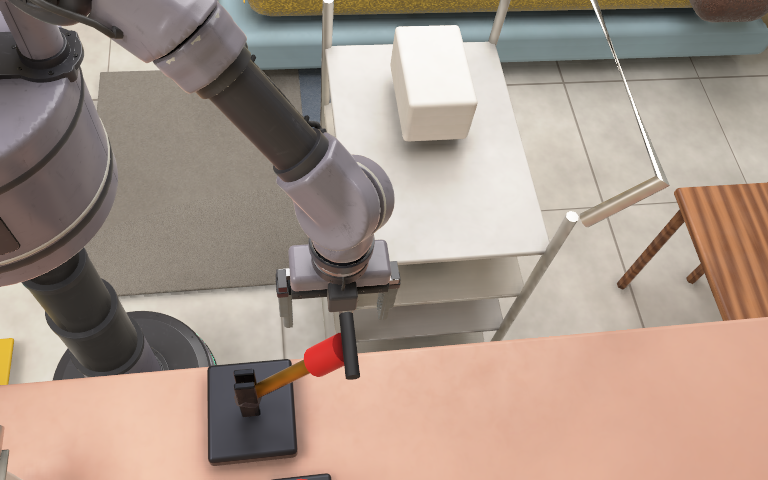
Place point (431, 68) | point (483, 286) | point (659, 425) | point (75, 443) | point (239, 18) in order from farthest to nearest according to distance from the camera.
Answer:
point (239, 18)
point (483, 286)
point (431, 68)
point (659, 425)
point (75, 443)

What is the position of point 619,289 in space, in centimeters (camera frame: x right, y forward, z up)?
(81.4, 245.1, -17.1)

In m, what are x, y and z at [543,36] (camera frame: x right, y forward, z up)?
(0.607, 2.698, 0.774)

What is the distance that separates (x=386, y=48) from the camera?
65.43 inches

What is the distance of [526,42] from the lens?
270.9 cm

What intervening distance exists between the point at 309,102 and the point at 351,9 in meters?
0.392

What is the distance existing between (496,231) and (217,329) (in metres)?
1.145

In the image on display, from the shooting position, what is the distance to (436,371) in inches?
48.73

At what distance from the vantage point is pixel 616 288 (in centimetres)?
245.2

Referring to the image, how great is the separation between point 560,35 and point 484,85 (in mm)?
1236

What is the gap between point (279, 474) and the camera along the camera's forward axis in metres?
1.129

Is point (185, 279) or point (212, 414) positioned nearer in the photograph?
point (212, 414)

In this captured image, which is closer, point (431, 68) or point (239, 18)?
point (431, 68)

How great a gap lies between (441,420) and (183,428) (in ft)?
1.393

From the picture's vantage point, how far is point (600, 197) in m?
2.638

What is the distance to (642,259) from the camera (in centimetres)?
227.4

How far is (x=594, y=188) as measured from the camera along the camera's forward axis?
2.656m

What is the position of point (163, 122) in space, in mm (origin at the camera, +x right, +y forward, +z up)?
(-809, 2603, 431)

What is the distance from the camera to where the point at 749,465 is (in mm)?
1206

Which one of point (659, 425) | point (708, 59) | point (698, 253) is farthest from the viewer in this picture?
point (708, 59)

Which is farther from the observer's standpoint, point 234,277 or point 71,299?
point 234,277

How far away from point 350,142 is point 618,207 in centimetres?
57.2

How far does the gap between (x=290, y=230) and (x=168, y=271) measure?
42.2cm
